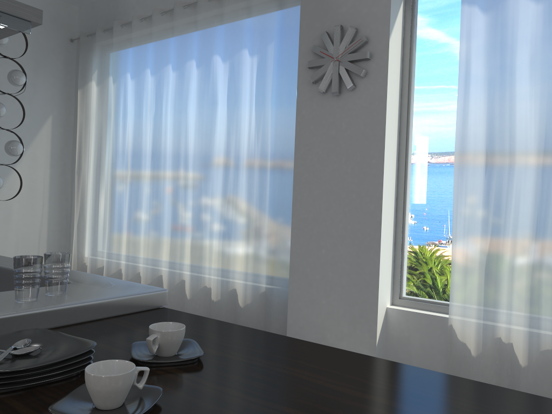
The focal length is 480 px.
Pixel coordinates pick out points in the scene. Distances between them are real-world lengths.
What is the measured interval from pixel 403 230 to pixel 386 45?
4.32 feet

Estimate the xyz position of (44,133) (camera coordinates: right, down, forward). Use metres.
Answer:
(-2.68, -0.85, 5.53)

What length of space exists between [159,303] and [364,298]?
2.13 metres

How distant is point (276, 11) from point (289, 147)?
118cm

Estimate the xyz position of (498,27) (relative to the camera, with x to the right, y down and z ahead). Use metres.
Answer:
(1.38, -1.11, 2.95)

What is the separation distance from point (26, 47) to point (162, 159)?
1.71 m

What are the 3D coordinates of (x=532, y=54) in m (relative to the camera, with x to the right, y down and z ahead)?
(1.51, -0.90, 2.82)

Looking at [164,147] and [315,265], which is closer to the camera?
[315,265]

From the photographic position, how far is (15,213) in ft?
17.4

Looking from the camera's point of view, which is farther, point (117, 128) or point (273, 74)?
point (117, 128)

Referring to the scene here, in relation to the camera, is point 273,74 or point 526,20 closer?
point 526,20

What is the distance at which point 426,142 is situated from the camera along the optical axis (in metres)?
3.41

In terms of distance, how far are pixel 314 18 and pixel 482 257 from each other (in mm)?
2129

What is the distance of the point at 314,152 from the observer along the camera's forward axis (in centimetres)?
363

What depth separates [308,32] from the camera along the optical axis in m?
3.69

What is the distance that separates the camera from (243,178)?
4131 millimetres

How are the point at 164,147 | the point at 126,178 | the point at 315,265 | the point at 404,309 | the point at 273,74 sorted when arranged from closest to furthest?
1. the point at 404,309
2. the point at 315,265
3. the point at 273,74
4. the point at 164,147
5. the point at 126,178

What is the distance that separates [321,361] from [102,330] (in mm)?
578

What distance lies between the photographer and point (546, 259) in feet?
9.15

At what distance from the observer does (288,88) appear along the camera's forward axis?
12.7ft

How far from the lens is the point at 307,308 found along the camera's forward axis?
363cm

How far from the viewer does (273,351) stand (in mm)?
1115

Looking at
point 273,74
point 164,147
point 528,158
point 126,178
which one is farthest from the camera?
point 126,178
